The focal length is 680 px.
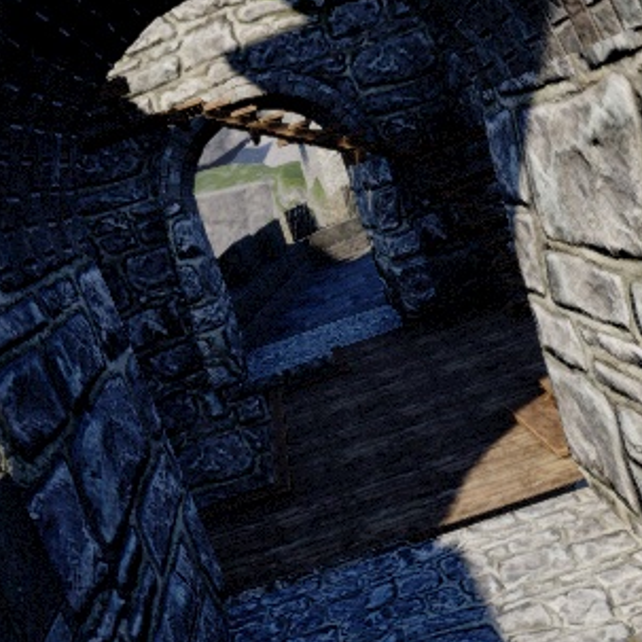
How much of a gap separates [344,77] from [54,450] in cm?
851

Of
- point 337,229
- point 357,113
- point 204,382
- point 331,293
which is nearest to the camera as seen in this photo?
point 357,113

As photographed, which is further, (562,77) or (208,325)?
(208,325)

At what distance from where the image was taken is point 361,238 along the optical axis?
21750mm

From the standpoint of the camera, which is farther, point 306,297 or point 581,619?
point 306,297

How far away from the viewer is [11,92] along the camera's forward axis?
3.03m

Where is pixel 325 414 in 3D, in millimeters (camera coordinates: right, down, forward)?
(40, 1149, 8325)

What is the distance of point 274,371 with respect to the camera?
11.0 m

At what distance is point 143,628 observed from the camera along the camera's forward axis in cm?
323

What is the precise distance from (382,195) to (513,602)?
23.4 feet

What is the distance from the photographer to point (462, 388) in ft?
25.3

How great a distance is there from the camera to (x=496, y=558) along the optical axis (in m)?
4.65

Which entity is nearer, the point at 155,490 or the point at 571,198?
the point at 571,198

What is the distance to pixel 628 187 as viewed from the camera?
10.1ft

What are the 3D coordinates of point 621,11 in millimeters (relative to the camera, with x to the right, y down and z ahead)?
(1160, -1196, 2676)

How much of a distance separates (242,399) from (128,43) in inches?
292

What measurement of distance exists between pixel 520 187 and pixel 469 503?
2517 mm

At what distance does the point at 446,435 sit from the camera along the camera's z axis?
6705 mm

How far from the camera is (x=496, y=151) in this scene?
4556 mm

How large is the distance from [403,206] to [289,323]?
4.90 metres

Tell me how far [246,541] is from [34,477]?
352 cm

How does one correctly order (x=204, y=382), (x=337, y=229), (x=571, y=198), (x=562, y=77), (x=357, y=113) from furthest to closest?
(x=337, y=229), (x=204, y=382), (x=357, y=113), (x=571, y=198), (x=562, y=77)

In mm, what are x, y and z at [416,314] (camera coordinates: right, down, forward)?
(1483, -95, 10714)
